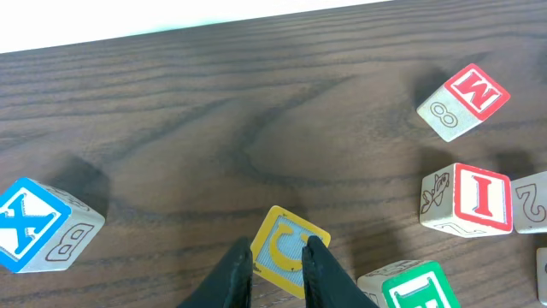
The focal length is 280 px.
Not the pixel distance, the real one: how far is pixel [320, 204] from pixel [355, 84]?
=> Around 8.8 centimeters.
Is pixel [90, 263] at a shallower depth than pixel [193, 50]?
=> Yes
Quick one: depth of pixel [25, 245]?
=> It's roughly 11.2 centimeters from the lens.
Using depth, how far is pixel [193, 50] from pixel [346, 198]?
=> Estimated: 14.0 centimeters.
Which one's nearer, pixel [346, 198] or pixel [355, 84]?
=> Pixel [346, 198] is closest.
